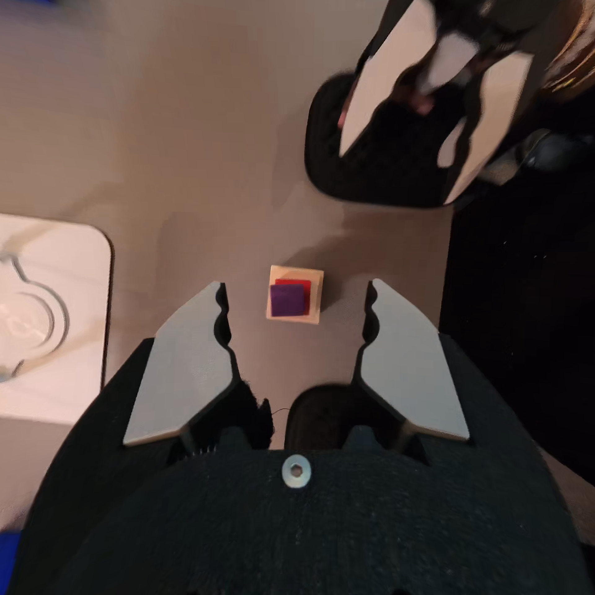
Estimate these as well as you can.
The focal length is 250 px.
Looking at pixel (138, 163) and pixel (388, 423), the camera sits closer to pixel (388, 423).
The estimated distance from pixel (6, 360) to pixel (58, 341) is 6.2 cm.
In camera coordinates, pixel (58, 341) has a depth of 28.1 cm.
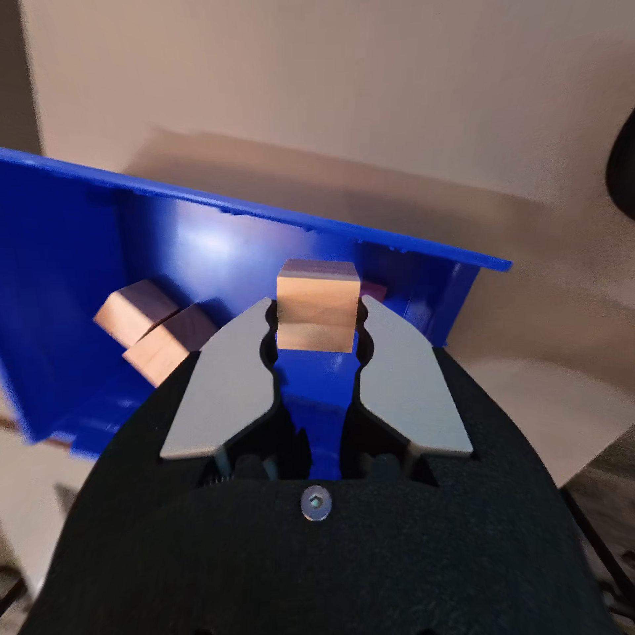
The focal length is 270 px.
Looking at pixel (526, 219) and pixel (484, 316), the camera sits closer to pixel (526, 219).
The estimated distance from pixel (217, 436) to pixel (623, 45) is 28.2 cm.
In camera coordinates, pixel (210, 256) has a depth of 23.3 cm.
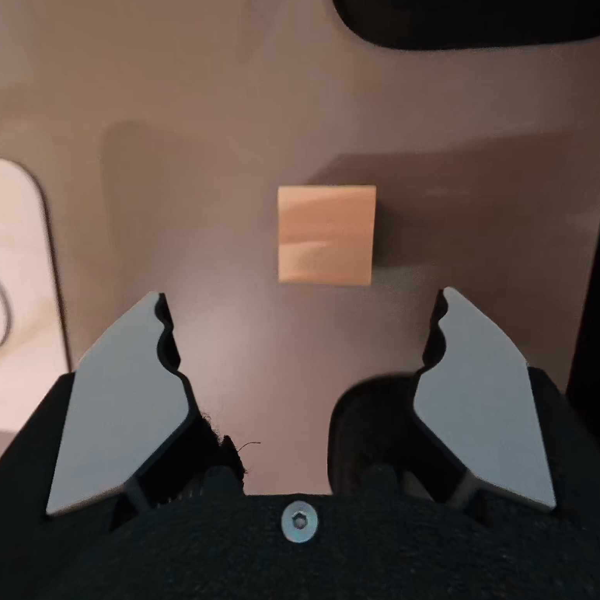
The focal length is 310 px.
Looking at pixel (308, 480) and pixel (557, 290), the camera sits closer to pixel (557, 290).
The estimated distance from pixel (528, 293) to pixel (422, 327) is 7.1 cm.
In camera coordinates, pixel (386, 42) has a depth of 18.2 cm.
